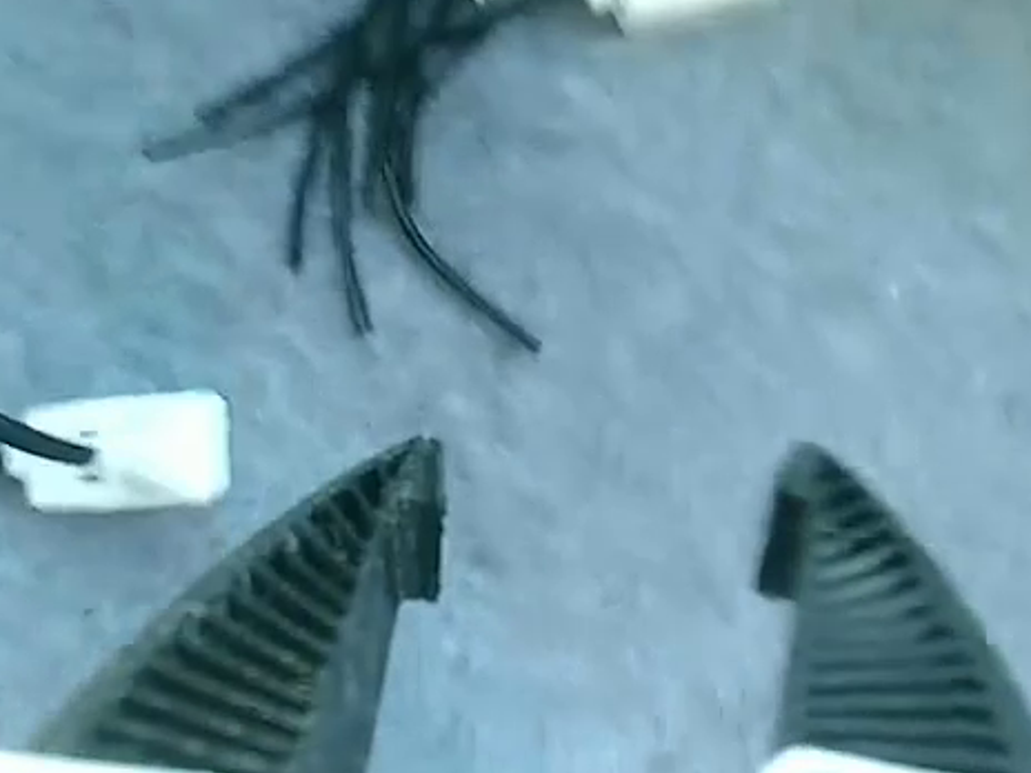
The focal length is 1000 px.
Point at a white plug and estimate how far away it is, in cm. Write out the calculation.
Pixel: (165, 456)
Edge pixels: (113, 399), (122, 510)
Apparent span = √((122 − 113)² + (510 − 399)²) = 111 px
Real span ≈ 3.0 cm
Depth = focal length × real span ÷ apparent span = 1000 × 3.0 ÷ 111 = 27.0 cm
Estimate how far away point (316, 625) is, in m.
0.094
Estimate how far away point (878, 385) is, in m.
0.288
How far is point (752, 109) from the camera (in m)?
0.290
